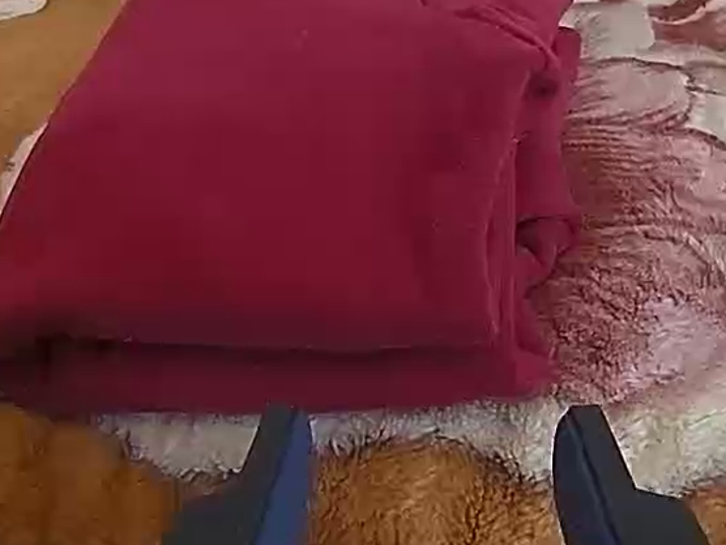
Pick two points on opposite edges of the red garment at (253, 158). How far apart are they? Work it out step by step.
Real size ≈ 17.8 cm
Opposite edges: (29, 157), (562, 161)
Size in pixels = √((562 − 29)² + (161 − 157)²) = 533 px
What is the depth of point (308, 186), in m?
0.214
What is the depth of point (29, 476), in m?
0.216
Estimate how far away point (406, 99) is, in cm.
22.9
